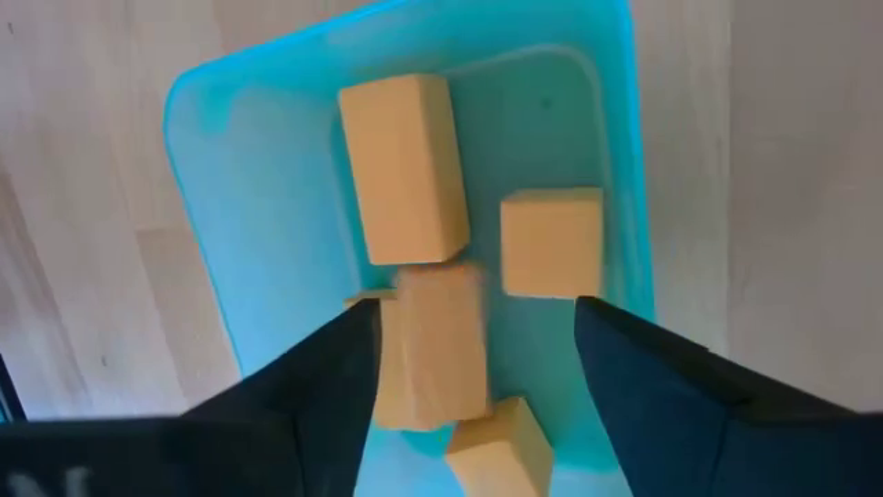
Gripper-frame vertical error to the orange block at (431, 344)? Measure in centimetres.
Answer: Move 3.9 centimetres down.
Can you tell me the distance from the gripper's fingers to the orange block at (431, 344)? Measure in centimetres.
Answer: My estimate: 6.6 centimetres.
